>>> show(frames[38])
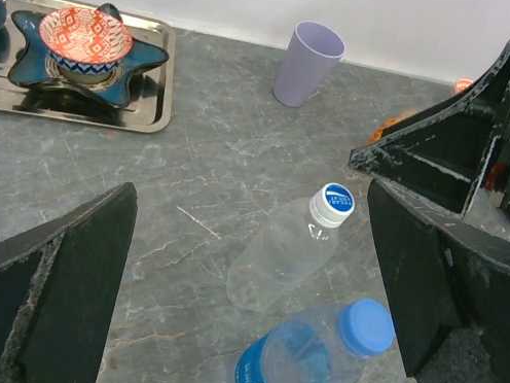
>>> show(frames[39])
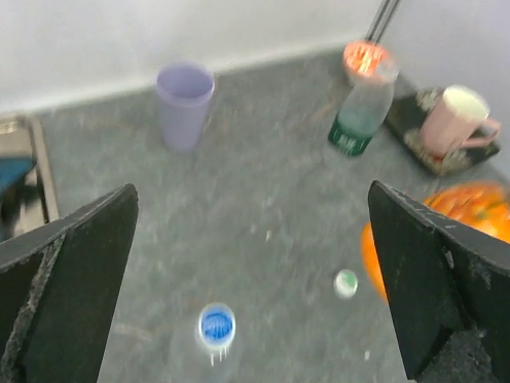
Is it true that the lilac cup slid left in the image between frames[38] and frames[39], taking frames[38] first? yes
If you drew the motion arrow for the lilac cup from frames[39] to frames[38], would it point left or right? right
